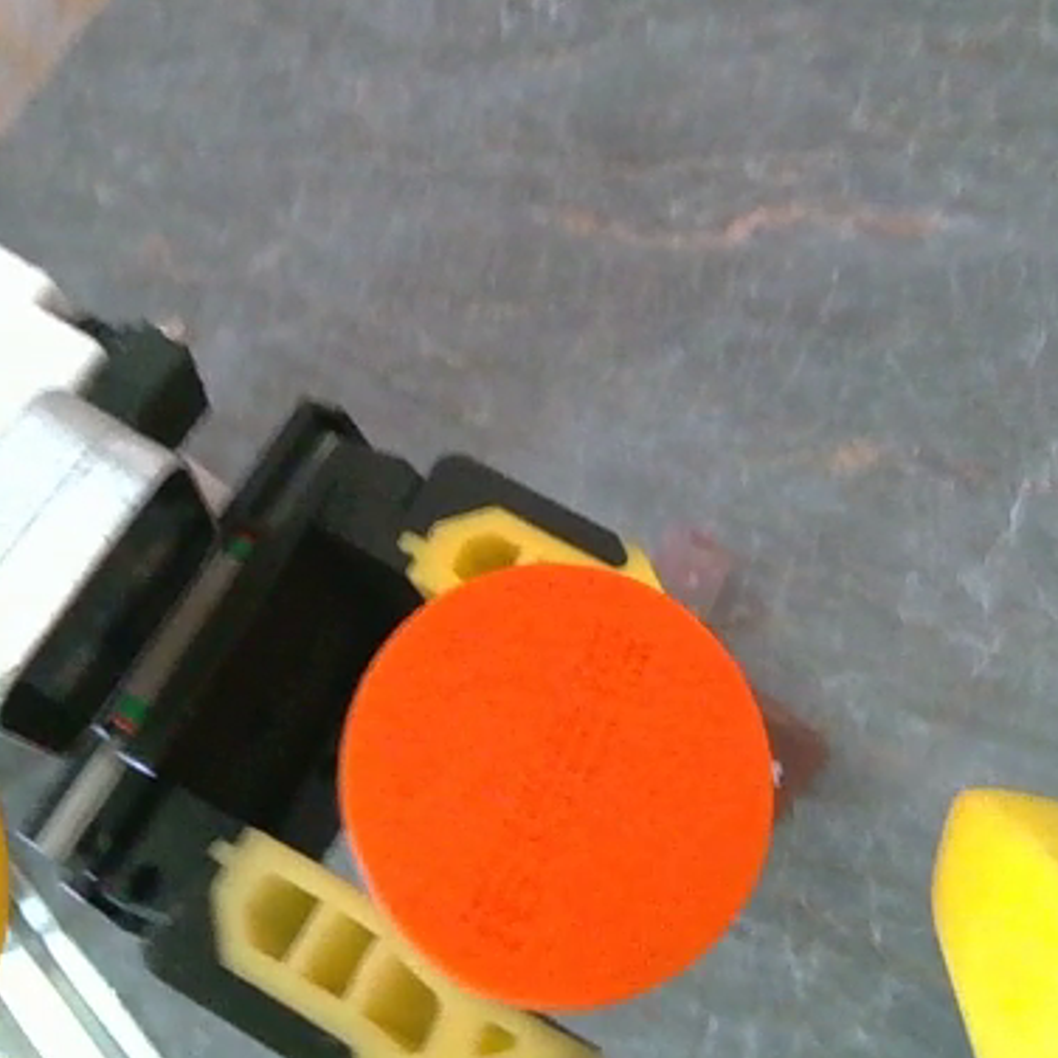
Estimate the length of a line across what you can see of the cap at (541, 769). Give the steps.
Real span ≈ 5.0 cm
Edges: (352, 704), (769, 849)
Span in the image = √((769 − 352)² + (849 − 704)²) = 441 px
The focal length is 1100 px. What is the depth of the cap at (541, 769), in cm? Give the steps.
Distance from the camera = focal length × real span / span in the image = 1100 × 5.0 / 441 = 12.5 cm
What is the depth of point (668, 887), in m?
0.121
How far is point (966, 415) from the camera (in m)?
0.412
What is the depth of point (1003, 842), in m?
0.083
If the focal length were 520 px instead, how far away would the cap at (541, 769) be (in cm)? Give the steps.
Distance from the camera = focal length × real span / span in the image = 520 × 5.0 / 441 = 5.9 cm
